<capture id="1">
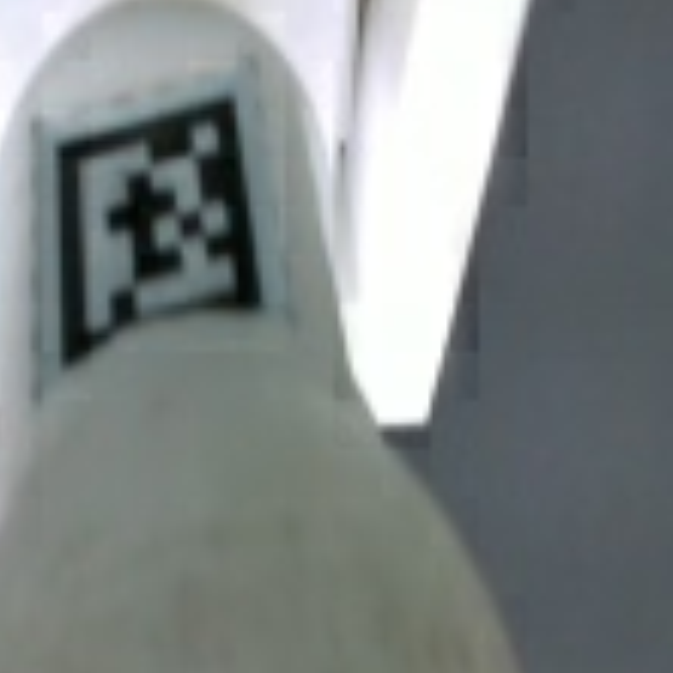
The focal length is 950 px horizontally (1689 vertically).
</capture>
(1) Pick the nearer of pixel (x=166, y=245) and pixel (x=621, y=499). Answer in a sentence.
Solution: Pixel (x=166, y=245) is the nearer one.
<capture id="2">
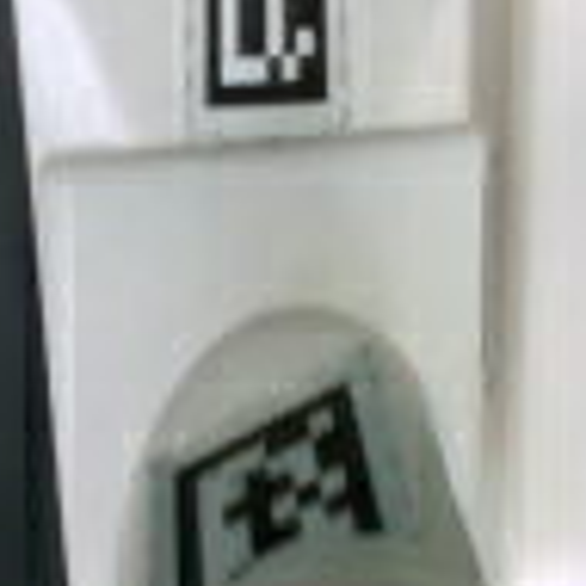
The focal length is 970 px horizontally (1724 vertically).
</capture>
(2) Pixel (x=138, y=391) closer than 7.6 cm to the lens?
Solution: No.
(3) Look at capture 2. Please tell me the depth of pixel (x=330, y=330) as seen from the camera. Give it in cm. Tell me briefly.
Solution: Maybe 12.5 cm.
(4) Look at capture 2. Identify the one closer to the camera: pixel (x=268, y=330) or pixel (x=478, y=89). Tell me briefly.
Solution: Going with pixel (x=268, y=330).
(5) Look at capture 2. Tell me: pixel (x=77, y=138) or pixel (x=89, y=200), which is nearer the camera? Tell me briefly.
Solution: Pixel (x=89, y=200).
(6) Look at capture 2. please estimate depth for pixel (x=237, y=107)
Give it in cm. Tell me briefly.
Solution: 16.3 cm or so.
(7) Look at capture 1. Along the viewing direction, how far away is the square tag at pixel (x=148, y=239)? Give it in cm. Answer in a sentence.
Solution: The square tag at pixel (x=148, y=239) sits about 10.9 cm away.
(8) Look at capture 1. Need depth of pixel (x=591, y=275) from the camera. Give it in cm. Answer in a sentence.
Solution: It's about 24.2 cm away.
